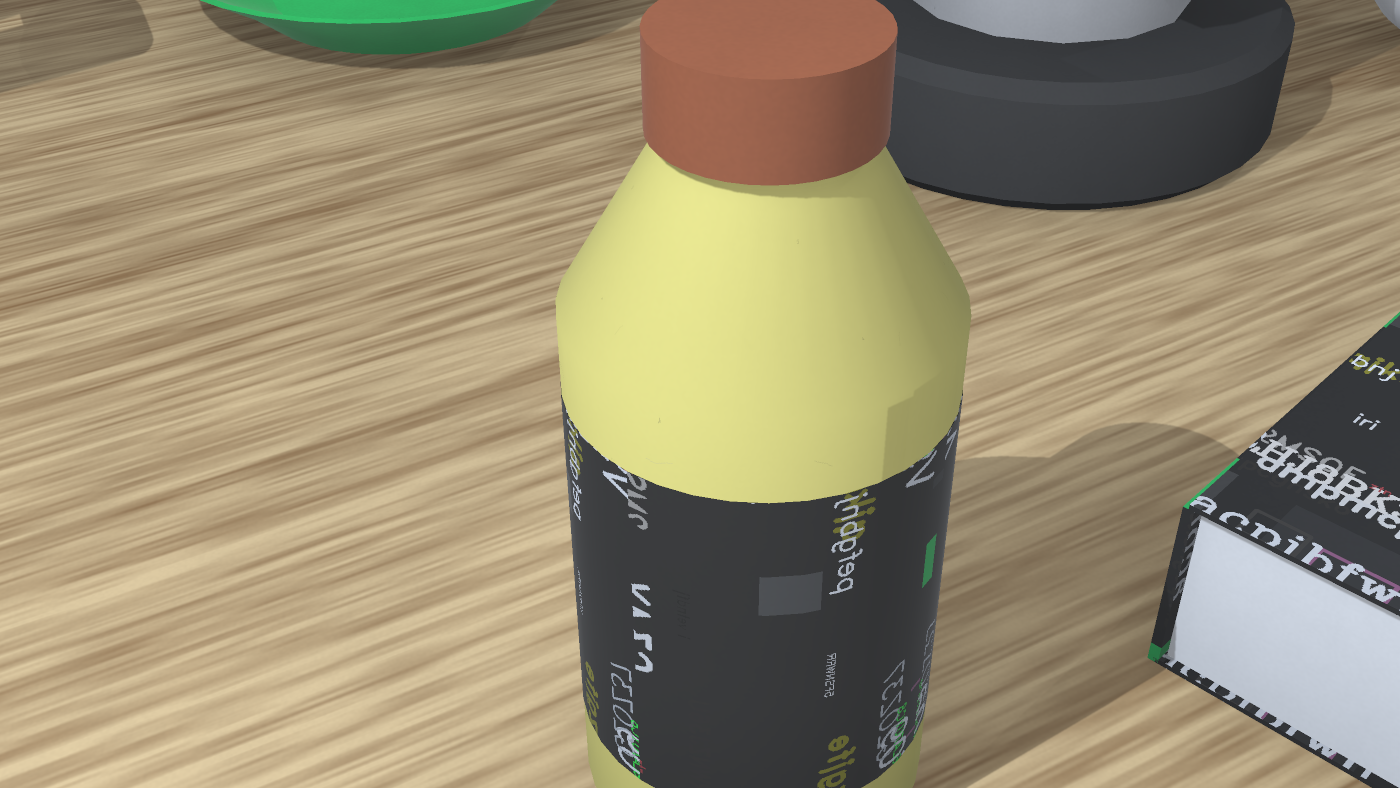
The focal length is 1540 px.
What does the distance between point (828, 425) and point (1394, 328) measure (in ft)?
0.51

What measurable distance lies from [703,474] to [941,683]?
9.5cm

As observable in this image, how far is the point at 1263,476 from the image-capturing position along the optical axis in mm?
251

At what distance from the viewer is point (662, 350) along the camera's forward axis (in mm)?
182

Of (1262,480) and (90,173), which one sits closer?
(1262,480)

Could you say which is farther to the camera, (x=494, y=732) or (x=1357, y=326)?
(x=1357, y=326)

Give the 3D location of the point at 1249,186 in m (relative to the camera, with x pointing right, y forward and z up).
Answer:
(0.143, 0.402, 0.054)

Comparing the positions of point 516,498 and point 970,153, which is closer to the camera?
point 516,498

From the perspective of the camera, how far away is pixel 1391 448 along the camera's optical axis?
0.26 metres

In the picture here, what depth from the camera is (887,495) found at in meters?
0.19

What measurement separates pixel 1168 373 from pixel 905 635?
0.15 metres

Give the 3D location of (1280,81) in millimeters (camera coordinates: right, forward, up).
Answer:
(152, 404, 82)

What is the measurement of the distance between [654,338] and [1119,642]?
0.13m

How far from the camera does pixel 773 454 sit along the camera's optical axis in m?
0.18

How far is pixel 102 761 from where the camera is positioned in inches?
9.83

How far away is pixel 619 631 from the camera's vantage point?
21.2cm

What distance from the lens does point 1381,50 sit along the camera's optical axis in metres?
0.47
